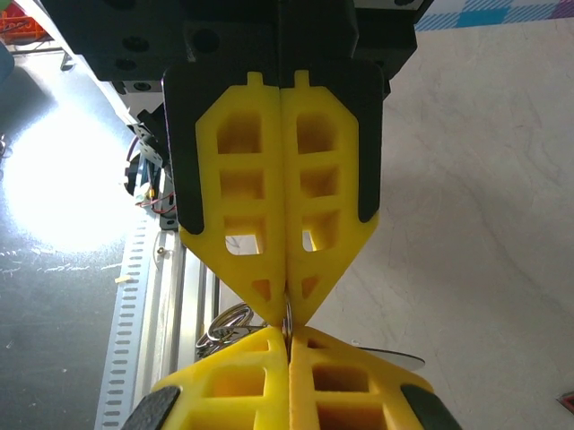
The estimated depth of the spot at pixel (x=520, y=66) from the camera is 0.57 m.
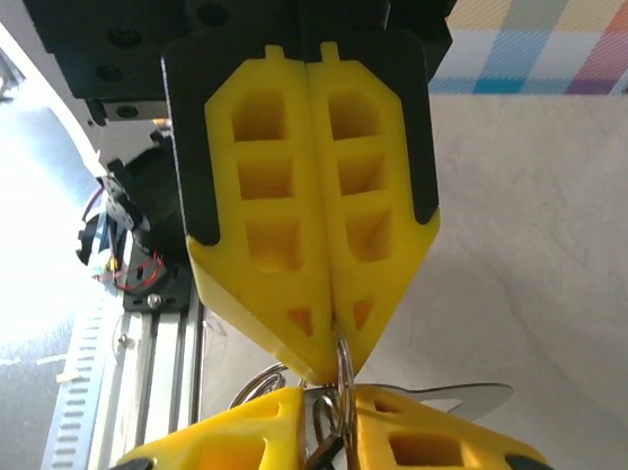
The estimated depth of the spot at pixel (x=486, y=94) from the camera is 0.79 m.
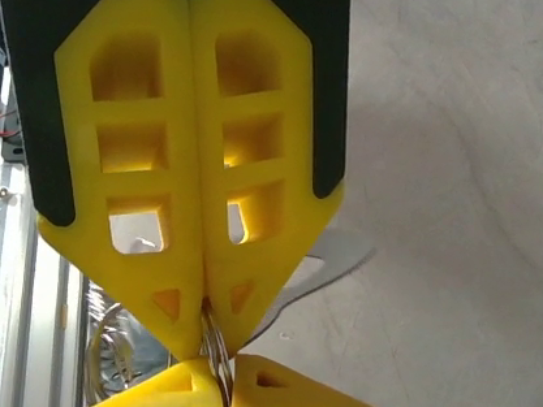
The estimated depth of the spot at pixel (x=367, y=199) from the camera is 0.48 m.
